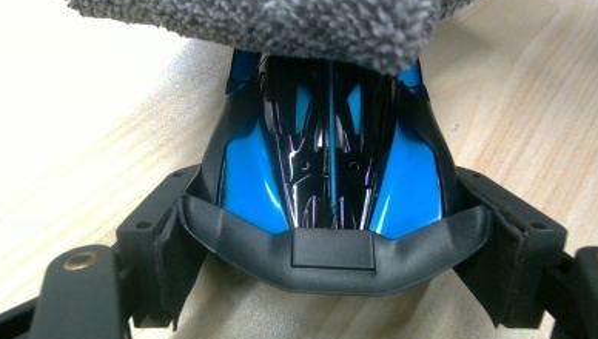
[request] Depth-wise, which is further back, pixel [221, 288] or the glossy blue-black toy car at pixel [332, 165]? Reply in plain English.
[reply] Between pixel [221, 288] and the glossy blue-black toy car at pixel [332, 165], the greater distance from the camera belongs to pixel [221, 288].
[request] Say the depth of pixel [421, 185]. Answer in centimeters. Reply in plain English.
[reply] From where the picture was taken, pixel [421, 185] is about 7.3 cm away.
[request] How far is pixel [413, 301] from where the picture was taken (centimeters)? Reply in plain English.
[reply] As far as I can tell, pixel [413, 301] is 9.6 cm from the camera.
